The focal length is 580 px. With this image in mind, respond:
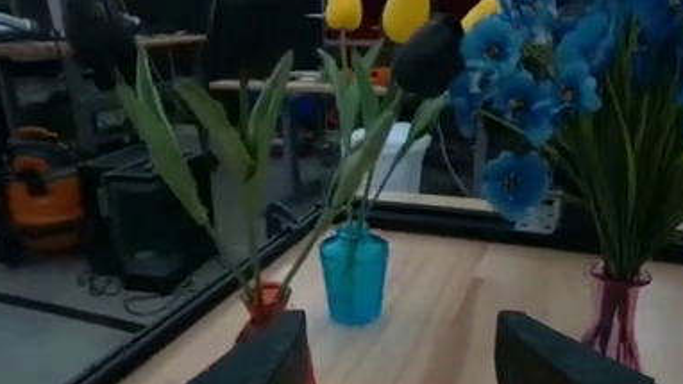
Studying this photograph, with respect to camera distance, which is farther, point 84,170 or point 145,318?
point 84,170

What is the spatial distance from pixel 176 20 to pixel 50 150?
2.082 metres

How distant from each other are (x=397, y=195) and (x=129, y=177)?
1760mm

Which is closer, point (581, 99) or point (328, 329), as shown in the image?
point (581, 99)

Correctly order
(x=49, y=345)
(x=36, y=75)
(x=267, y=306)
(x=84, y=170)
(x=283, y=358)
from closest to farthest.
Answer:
(x=283, y=358) → (x=267, y=306) → (x=49, y=345) → (x=84, y=170) → (x=36, y=75)

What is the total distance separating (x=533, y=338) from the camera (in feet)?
0.292

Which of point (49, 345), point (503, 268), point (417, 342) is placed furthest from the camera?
point (49, 345)

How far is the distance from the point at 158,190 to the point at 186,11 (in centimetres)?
263.0

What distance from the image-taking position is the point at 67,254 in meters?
2.898

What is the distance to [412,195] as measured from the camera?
0.965m

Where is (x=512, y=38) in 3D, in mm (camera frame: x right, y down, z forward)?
(85, -76, 293)

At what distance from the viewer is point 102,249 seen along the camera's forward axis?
2650 millimetres

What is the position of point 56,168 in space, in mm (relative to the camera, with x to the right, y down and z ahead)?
(-1362, -107, 2807)

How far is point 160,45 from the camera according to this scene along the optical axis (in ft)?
13.194

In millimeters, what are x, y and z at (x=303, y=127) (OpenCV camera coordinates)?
(-255, -423, 3935)

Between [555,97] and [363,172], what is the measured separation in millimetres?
120

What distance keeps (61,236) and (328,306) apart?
8.522ft

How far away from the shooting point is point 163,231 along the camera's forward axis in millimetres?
2507

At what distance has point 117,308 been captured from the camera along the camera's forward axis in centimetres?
236.6

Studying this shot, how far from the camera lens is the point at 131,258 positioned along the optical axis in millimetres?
2567

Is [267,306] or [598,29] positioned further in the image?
[267,306]

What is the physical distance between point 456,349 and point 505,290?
142 mm

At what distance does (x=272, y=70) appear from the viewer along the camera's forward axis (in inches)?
12.22
